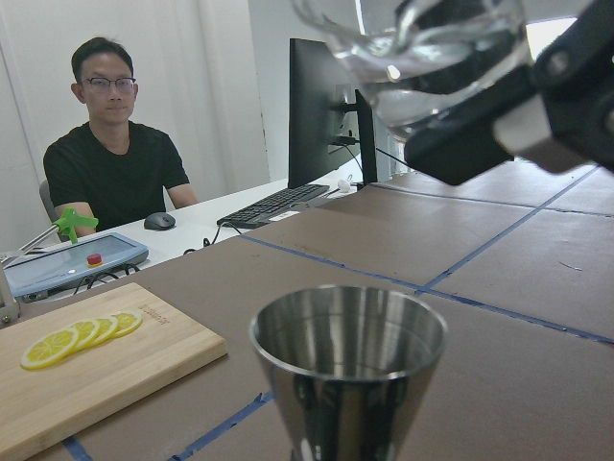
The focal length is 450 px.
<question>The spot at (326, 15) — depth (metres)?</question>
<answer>I'd estimate 0.138m.</answer>
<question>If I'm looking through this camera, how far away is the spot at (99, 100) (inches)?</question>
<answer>It's about 54.7in away.</answer>
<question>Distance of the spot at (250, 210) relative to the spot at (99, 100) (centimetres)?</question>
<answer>Looks like 59.5cm.</answer>
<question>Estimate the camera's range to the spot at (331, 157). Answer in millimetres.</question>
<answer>I'd say 1163mm.</answer>
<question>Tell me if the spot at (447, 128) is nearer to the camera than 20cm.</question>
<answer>Yes</answer>
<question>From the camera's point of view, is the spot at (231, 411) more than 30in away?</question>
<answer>No</answer>
